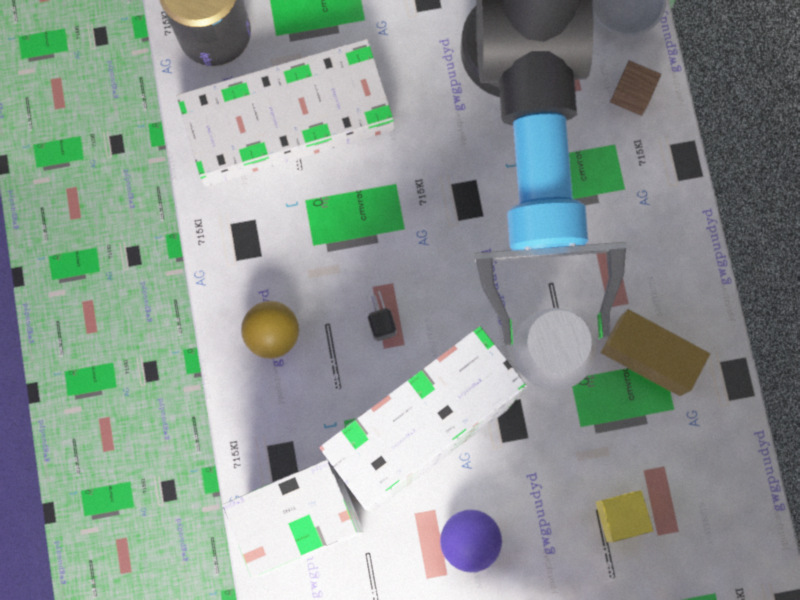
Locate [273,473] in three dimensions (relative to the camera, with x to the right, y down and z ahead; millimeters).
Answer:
(-119, 163, 1194)

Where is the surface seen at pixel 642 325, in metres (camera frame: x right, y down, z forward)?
(0.223, 0.023, 1.167)

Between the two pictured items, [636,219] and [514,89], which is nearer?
[514,89]

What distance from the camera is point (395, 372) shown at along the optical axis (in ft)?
3.972

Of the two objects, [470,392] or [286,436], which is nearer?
[470,392]

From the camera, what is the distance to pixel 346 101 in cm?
122.1

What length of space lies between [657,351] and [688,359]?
29 millimetres

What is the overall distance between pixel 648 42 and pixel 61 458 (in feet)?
3.515

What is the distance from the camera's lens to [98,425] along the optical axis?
1.870m

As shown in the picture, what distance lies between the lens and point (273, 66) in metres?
1.228

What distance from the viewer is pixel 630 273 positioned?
48.29 inches

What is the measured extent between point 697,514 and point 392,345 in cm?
32.7

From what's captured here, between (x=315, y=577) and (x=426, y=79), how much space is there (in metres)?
0.496

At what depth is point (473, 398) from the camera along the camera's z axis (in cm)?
99.2

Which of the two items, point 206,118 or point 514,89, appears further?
point 206,118

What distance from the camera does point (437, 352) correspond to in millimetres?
1214

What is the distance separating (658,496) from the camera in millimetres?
1188
